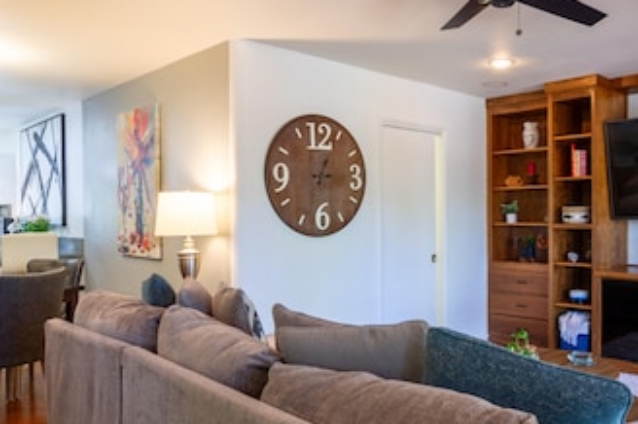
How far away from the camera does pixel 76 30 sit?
378 cm

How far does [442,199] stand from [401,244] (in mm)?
636

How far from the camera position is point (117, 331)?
8.05 feet

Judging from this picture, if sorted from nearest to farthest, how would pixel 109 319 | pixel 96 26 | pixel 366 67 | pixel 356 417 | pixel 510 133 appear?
pixel 356 417
pixel 109 319
pixel 96 26
pixel 366 67
pixel 510 133

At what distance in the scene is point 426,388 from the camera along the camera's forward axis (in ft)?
4.18

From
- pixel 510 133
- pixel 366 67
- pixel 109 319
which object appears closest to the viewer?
pixel 109 319

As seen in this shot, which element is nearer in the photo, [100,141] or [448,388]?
[448,388]

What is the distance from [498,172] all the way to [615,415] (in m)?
4.60

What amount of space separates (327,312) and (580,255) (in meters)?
2.34

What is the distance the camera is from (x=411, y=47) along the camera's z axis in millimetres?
3779

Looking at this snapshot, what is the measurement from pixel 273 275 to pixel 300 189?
24.5 inches

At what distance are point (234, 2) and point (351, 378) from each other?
7.67 ft

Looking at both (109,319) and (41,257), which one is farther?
(41,257)

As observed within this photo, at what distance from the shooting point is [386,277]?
15.2 ft

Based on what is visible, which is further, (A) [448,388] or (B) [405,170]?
(B) [405,170]

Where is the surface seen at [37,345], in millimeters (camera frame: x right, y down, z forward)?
(-1594, 786, 3754)

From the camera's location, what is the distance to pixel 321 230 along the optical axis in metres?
4.18

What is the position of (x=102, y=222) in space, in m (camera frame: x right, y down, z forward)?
(-1.93, 0.10, 5.79)

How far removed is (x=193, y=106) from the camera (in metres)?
4.31

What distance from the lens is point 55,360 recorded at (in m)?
2.82

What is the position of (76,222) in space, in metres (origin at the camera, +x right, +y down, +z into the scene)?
(-2.39, 0.11, 6.46)

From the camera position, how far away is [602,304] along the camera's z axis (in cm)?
427

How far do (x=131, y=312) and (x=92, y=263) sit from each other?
3.77m
